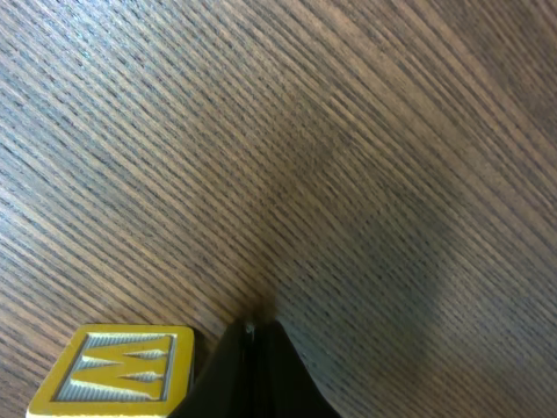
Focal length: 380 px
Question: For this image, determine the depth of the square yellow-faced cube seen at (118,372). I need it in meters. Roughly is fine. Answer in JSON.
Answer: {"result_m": 0.08}

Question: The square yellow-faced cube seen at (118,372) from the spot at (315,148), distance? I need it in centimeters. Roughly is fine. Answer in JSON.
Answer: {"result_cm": 7}

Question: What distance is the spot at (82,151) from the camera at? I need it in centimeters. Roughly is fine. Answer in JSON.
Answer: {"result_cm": 8}

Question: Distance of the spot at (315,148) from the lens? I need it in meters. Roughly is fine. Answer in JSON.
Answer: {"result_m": 0.09}

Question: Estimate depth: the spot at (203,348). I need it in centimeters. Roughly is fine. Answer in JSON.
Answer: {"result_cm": 10}

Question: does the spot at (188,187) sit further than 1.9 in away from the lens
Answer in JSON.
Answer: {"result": true}

